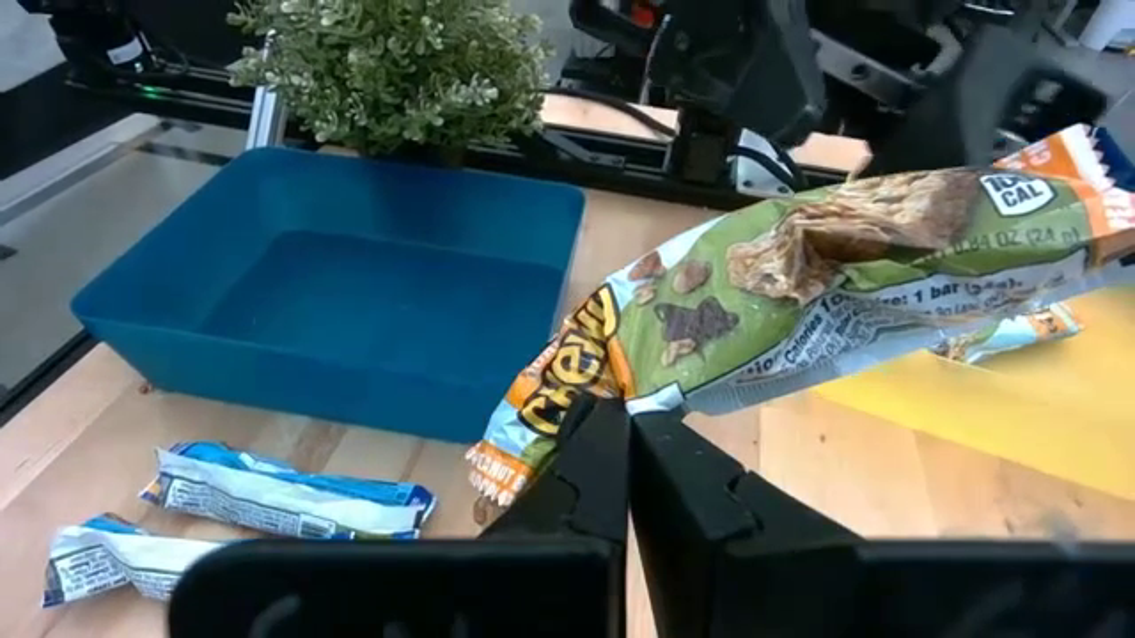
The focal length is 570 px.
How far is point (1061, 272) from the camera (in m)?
0.096
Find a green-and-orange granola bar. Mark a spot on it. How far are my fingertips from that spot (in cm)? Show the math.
Where the fingertips would meet: at (625, 418), depth ~ 10.9 cm
Green-and-orange granola bar: at (834, 282), depth ~ 10.0 cm
Forward = object depth - fingertip depth = 10.0 - 10.9 = -0.9 cm
Right of the fingertips ~ 3.6 cm
Down from the fingertips ~ -2.5 cm
Total distance = sqrt(forward**2 + right**2 + down**2) = sqrt((-0.9)**2 + 3.6**2 + (-2.5)**2) = 4.5 cm
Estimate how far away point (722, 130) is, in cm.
46.7
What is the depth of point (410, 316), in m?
0.398
